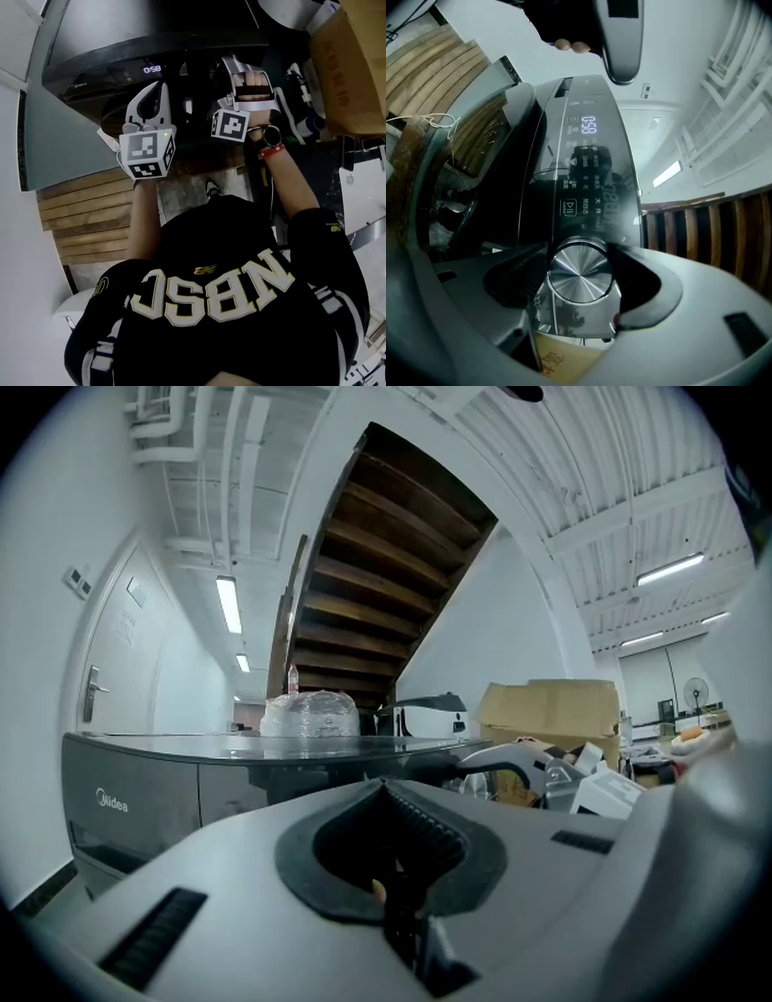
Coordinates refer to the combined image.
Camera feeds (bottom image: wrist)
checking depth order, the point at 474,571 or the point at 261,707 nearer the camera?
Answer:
The point at 474,571
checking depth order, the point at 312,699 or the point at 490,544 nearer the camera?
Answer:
The point at 312,699
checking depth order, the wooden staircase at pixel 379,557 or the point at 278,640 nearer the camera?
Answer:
The wooden staircase at pixel 379,557
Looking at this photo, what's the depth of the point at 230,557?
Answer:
~1.14 m
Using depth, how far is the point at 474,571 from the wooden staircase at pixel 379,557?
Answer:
~0.92 m
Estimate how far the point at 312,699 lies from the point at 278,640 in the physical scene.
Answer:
~1.12 m
